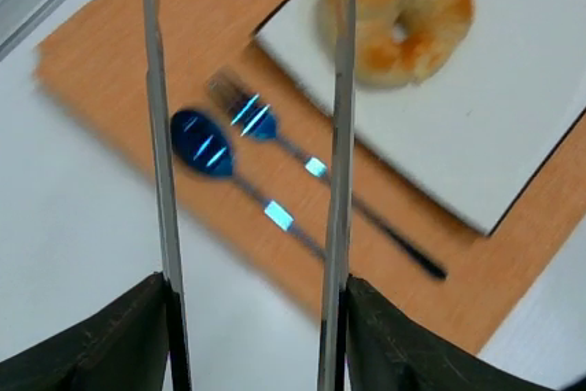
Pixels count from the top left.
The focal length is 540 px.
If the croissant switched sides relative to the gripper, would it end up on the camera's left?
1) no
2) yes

2

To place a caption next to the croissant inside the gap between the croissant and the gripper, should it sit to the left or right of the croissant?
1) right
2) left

2

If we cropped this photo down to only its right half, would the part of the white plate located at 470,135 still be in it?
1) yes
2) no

1

